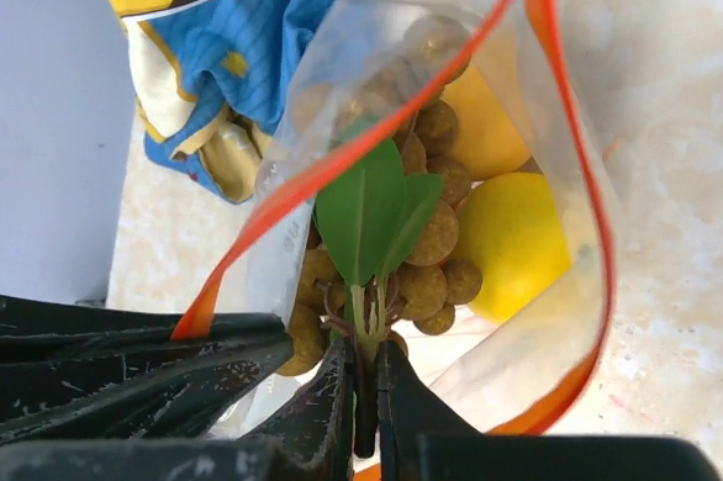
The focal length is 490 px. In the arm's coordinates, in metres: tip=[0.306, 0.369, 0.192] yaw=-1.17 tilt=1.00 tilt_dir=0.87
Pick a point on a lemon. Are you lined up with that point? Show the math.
Lemon: at (510, 222)
Spot straight below the gripper: (538, 309)
Error right in the image ≈ 0.010 m, ignoring height (the point only appears left of the landing spot because of the viewpoint)
Error up in the image ≈ 0.046 m
Image right, in the arm's axes = (cos(yaw), sin(yaw)) = (cos(-1.17), sin(-1.17)) = (0.390, -0.921)
Image up, in the arm's axes = (-sin(yaw), cos(yaw)) = (0.921, 0.390)
Move = error right × image right + error up × image up = 0.010 × (0.390, -0.921) + 0.046 × (0.921, 0.390) = (0.046, 0.009) m
Target = tip + move = (0.306, 0.369) + (0.046, 0.009) = (0.352, 0.378) m
Length of the move = √(0.046² + 0.009²) = 0.047 m
Lined up (within 0.02 m)? 0.047 ≥ 0.02, so no
